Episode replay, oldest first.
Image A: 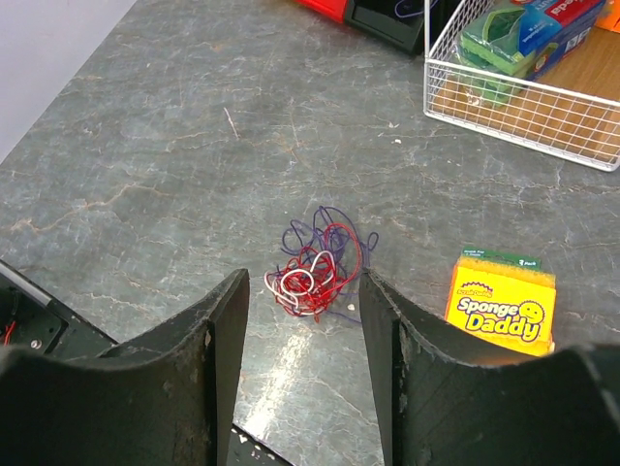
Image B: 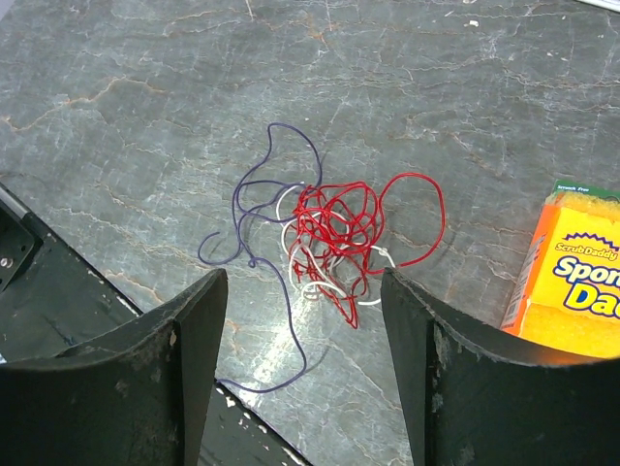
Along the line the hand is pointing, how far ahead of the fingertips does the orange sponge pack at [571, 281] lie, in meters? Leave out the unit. 0.013
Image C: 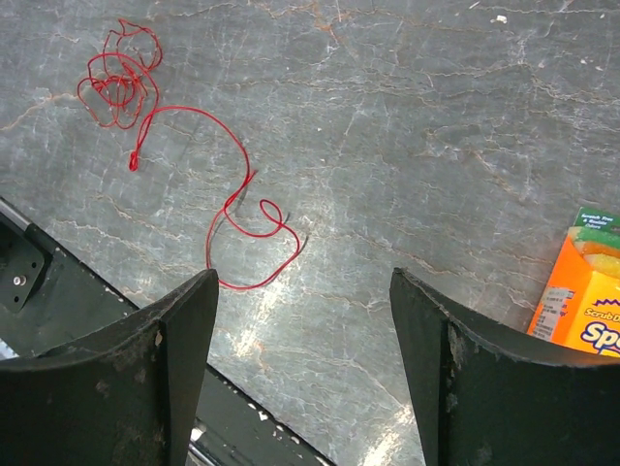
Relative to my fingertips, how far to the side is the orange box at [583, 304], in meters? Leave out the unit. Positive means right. +0.143
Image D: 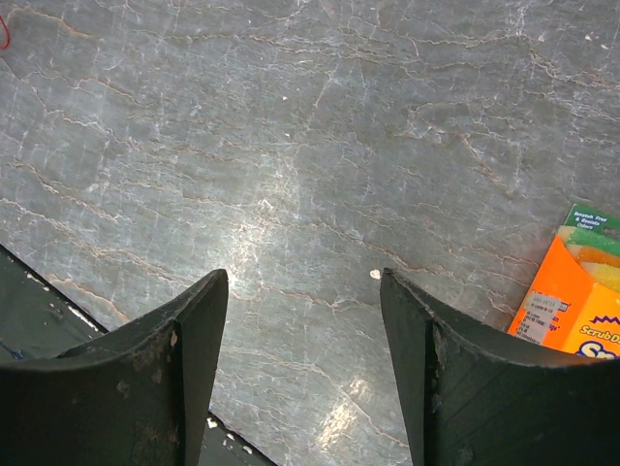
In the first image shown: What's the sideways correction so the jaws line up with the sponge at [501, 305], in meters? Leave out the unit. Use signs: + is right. +0.147
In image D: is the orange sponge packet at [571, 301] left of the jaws no
